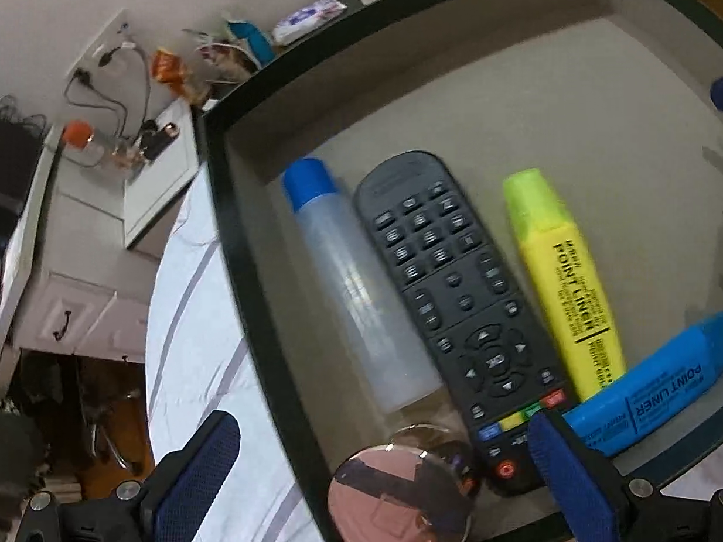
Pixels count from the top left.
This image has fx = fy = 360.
Suppose someone rolled the blue cap at (x=310, y=183) directly at the black remote. Would it head toward the left or right of the photo?
Answer: right
If you nudge a selection box from the blue cap at (x=310, y=183) to the black remote on this image using arrow keys, do you press left or right?
Answer: right
